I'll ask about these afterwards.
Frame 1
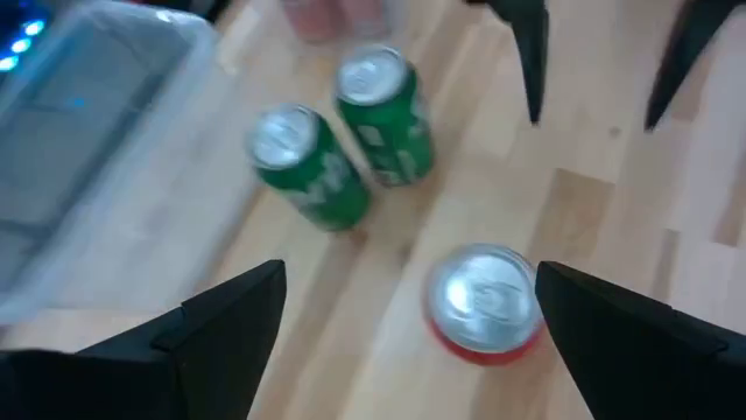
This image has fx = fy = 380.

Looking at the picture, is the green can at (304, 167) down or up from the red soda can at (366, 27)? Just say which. down
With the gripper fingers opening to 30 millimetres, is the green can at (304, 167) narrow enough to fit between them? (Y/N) N
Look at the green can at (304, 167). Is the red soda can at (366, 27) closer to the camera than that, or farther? farther
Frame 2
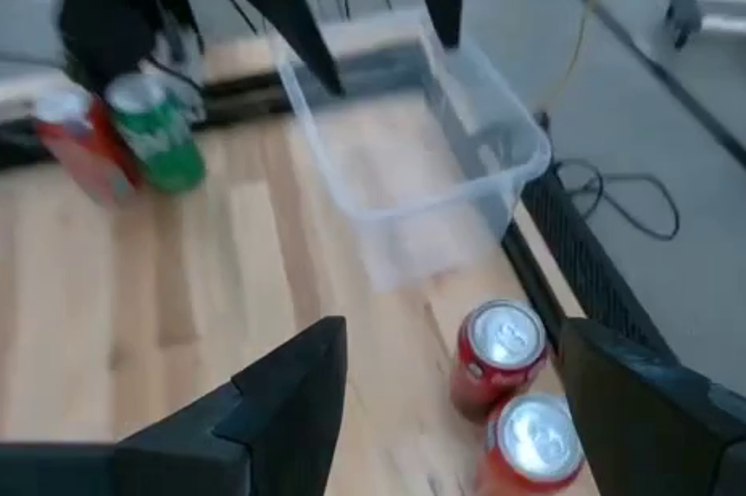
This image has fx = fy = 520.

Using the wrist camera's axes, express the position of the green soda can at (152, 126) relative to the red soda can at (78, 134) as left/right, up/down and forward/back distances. 68 millimetres to the right, then 10 millimetres up, then 9 millimetres forward
